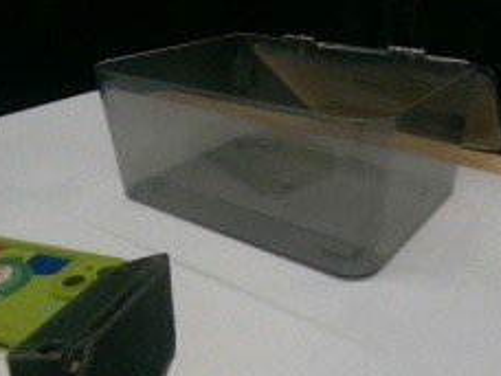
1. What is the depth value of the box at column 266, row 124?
~10.3 in
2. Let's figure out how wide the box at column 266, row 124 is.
~9.8 in
